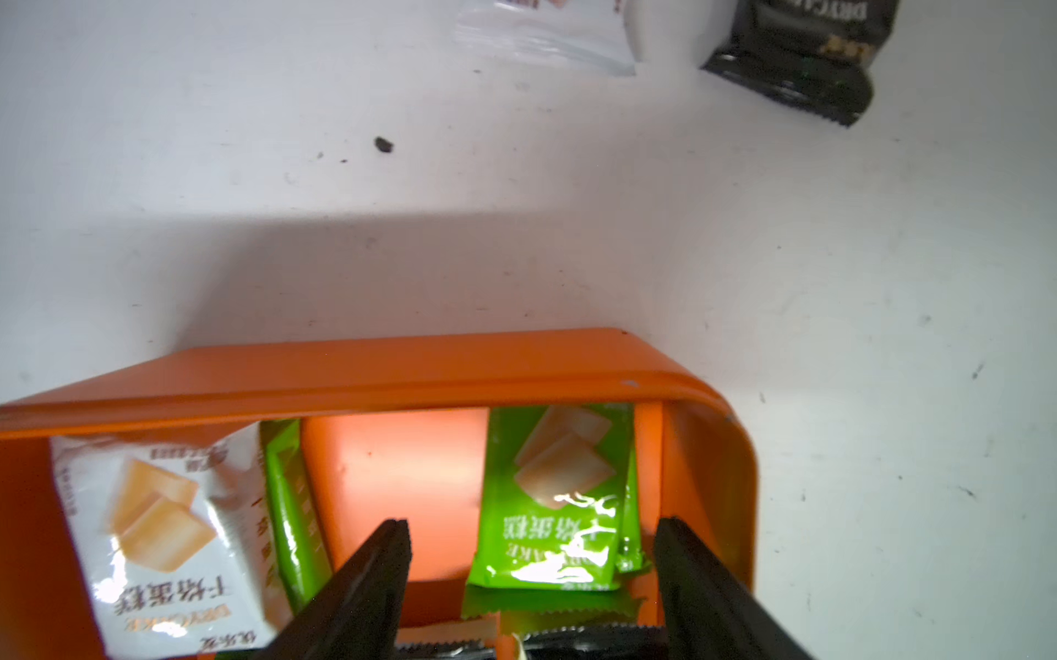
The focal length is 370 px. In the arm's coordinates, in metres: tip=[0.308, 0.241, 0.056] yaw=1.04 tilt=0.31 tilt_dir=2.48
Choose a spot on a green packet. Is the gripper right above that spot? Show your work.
Green packet: pixel (548, 497)
Where the gripper would land: (527, 486)
Error right in the picture ≈ 0.006 m
Error up in the picture ≈ -0.003 m
Picture right, in the arm's axes = (cos(yaw), sin(yaw)) = (cos(1.04), sin(1.04)) = (0.506, 0.862)
Picture up, in the arm's axes = (-sin(yaw), cos(yaw)) = (-0.862, 0.506)
Move = error right · picture right + error up · picture up = 0.006 · (0.506, 0.862) + (-0.003) · (-0.862, 0.506) = (0.006, 0.004) m
Goal = tip + move = (0.308, 0.241) + (0.006, 0.004) = (0.314, 0.245) m
Length of the move = √(0.006² + 0.004²) = 0.007 m
Lined up (within 0.02 m)? 0.007 < 0.02, so yes
